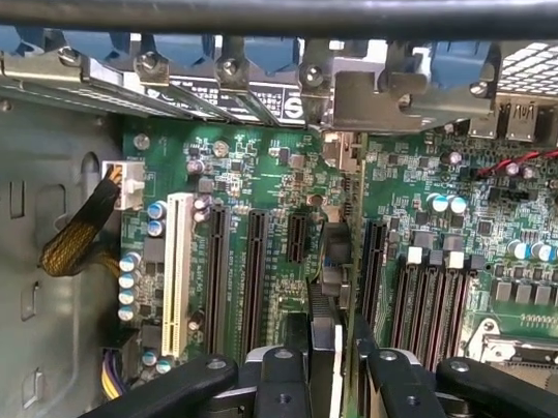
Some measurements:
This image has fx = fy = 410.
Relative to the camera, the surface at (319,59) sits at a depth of 3.9 in.
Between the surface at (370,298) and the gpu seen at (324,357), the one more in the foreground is the gpu seen at (324,357).
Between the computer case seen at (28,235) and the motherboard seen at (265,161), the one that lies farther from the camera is the motherboard.
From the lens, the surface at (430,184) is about 8.2 in away.
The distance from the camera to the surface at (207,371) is 3.9 in.
